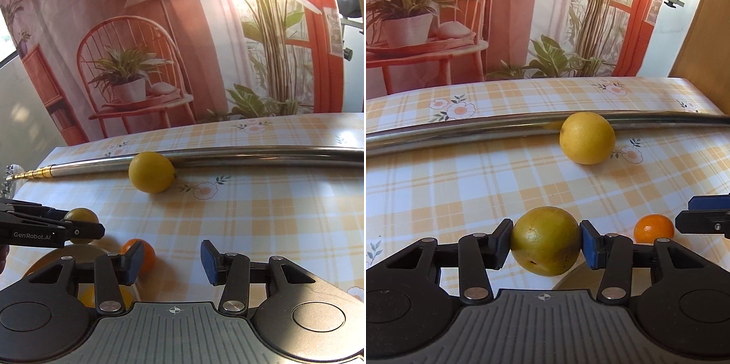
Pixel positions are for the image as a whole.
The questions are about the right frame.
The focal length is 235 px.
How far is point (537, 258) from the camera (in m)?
0.122
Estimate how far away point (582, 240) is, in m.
0.132
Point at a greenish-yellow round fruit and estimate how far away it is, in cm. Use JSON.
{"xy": [546, 240], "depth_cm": 12.2}
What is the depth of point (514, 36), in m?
0.551
